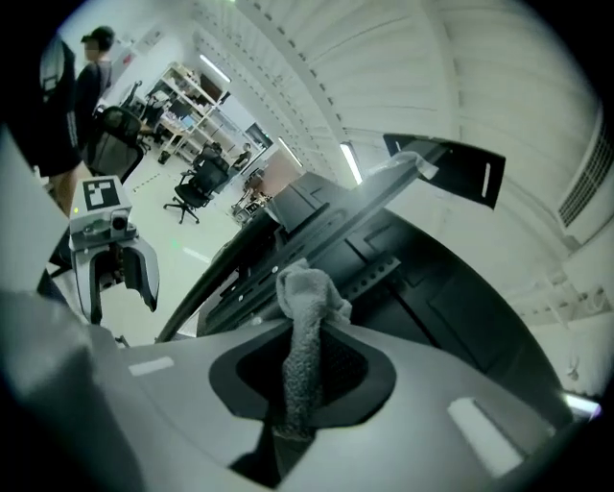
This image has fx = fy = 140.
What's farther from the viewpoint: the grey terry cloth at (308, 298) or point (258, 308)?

Point (258, 308)

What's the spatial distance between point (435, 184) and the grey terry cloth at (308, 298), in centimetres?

36.8 cm

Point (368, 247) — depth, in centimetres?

26.6 cm

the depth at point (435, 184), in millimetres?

249 mm

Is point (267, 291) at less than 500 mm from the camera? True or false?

True

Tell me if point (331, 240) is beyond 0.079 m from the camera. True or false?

True

